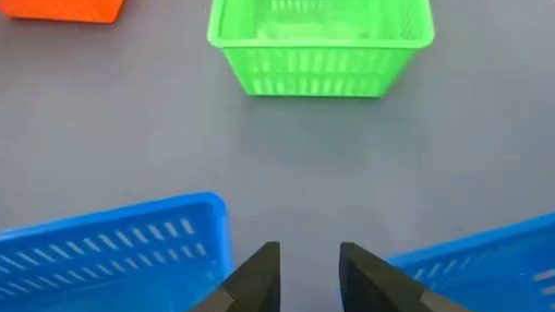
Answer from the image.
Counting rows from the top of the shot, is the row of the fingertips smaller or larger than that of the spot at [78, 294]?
Smaller
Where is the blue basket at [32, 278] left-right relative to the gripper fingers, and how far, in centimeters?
12.9 centimetres left
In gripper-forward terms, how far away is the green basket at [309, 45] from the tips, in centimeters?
9.3 centimetres
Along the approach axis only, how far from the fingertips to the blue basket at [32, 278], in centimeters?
4.8 centimetres
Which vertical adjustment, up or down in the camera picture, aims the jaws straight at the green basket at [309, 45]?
Up
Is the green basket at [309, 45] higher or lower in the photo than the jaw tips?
Higher
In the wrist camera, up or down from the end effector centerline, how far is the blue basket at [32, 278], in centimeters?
4.0 centimetres down
